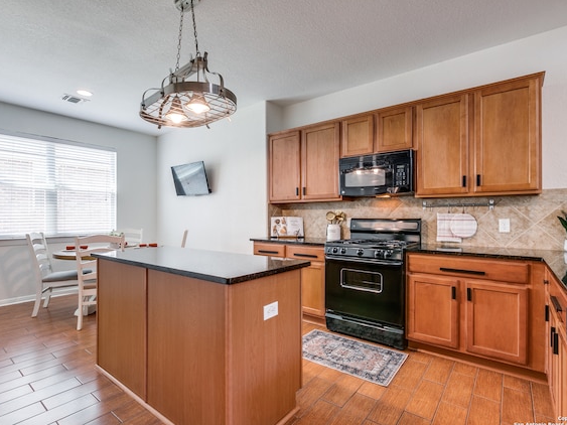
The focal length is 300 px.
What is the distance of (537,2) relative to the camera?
87.0 inches

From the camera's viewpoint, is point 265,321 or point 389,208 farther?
point 389,208

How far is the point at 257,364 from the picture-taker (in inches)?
62.0

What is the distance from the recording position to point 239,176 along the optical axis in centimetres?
443

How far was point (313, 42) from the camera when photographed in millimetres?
2717

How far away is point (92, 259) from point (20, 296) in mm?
1523

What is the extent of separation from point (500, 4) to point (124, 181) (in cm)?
549

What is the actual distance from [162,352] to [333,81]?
10.4 ft

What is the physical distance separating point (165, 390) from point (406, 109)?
3.01m

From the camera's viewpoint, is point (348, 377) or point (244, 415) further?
point (348, 377)

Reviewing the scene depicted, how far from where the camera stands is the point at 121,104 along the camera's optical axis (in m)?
4.12

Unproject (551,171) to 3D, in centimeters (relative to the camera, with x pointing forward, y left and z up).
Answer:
(256, -221, 34)

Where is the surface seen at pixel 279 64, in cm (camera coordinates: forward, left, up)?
(312, 4, 151)

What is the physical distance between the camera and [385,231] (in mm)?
3328

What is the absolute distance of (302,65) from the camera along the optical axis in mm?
3141

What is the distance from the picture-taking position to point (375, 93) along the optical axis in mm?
3515

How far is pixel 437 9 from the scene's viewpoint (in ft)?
7.48

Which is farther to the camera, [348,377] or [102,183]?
[102,183]

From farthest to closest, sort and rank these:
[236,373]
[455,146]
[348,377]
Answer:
[455,146]
[348,377]
[236,373]

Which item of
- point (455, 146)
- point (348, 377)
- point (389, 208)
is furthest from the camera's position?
point (389, 208)

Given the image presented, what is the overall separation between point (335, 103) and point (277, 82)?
801mm

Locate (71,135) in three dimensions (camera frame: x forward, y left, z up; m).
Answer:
(4.65, 3.30, 1.19)

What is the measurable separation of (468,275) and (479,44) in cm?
205
